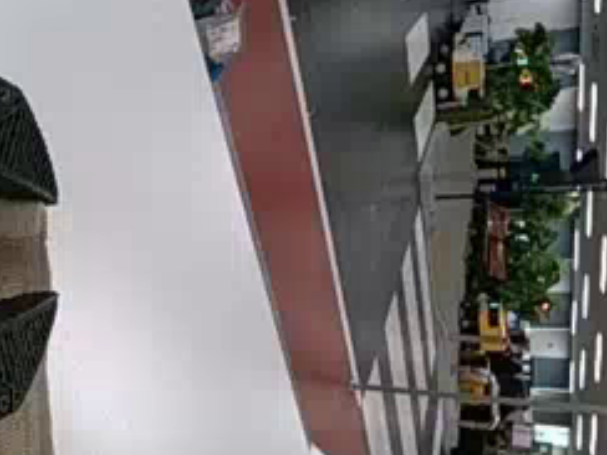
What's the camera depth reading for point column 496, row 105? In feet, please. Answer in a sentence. It's roughly 28.2 feet from the lens.
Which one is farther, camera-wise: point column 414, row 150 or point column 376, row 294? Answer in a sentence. It would be point column 414, row 150.
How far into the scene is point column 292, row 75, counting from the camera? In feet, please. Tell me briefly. Approximately 9.6 feet.
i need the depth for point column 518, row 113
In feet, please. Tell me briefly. 28.6 feet.
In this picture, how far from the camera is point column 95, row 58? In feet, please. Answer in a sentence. The camera is 1.0 feet from point column 95, row 58.
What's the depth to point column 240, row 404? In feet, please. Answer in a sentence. It's about 1.5 feet away.
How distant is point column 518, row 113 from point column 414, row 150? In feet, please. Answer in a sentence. I get 9.8 feet.
